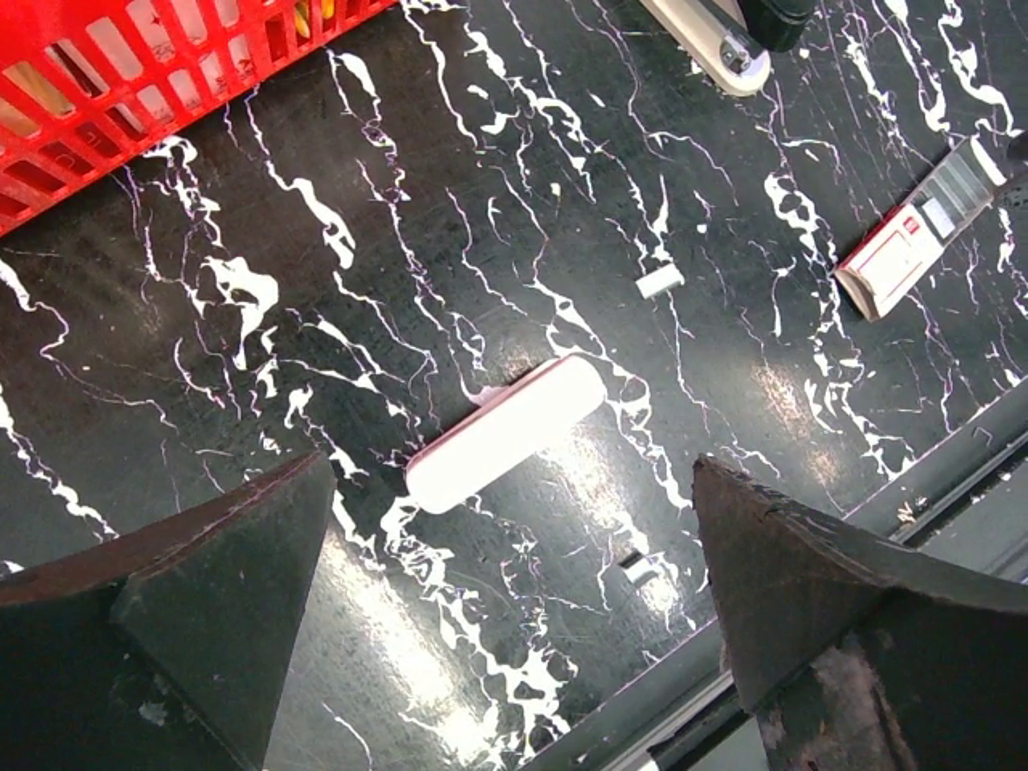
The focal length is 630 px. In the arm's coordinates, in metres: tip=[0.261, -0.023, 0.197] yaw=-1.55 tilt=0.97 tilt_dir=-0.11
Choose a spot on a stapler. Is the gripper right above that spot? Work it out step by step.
Stapler: pixel (730, 36)
Going straight down, the gripper lands at: (451, 459)
Gap right in the picture ≈ 0.157 m
Gap up in the picture ≈ 0.247 m
Picture right, in the arm's axes = (cos(yaw), sin(yaw)) = (cos(-1.55), sin(-1.55)) = (0.021, -1.000)
Picture up, in the arm's axes = (-sin(yaw), cos(yaw)) = (1.000, 0.021)
Move = gap right × picture right + gap up × picture up = 0.157 × (0.021, -1.000) + 0.247 × (1.000, 0.021) = (0.250, -0.152) m
Target = tip + move = (0.261, -0.023) + (0.250, -0.152) = (0.511, -0.175) m
Distance to move = √(0.250² + (-0.152)²) = 0.293 m
Lined up (within 0.02 m)? 0.293 ≥ 0.02, so no
